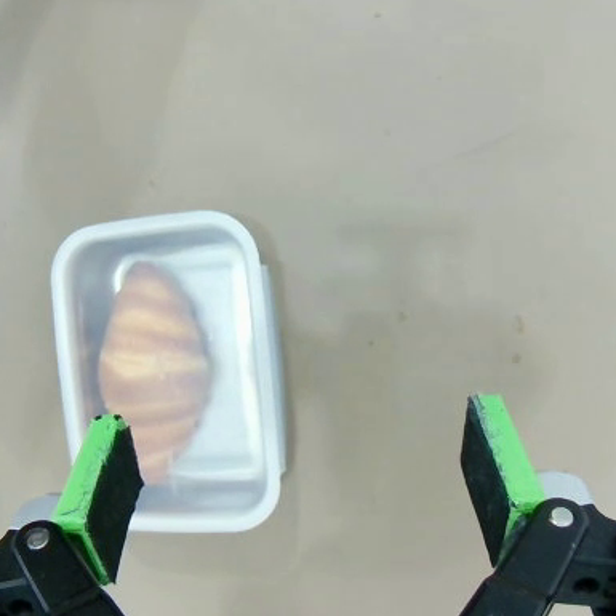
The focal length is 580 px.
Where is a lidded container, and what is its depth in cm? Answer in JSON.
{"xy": [172, 372], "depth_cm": 36.0}
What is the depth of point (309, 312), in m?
0.381
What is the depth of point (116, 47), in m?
0.399
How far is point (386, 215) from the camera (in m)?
0.375
